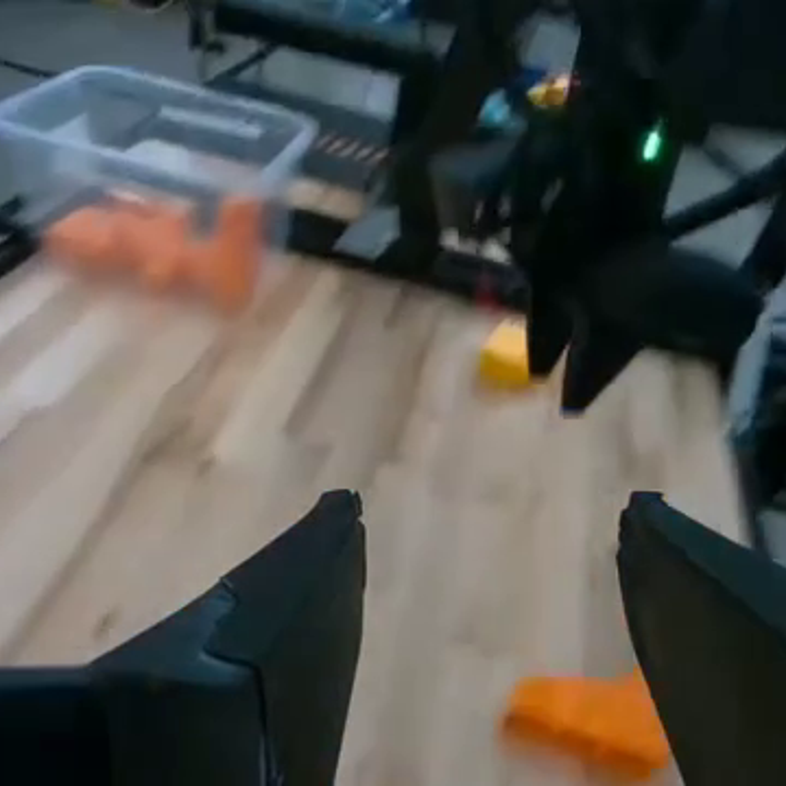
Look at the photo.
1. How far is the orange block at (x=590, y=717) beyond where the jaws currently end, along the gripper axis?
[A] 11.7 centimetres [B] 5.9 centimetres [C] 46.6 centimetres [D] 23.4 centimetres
D
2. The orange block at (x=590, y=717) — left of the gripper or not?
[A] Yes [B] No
B
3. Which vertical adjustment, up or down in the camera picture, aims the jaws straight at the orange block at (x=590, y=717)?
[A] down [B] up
A
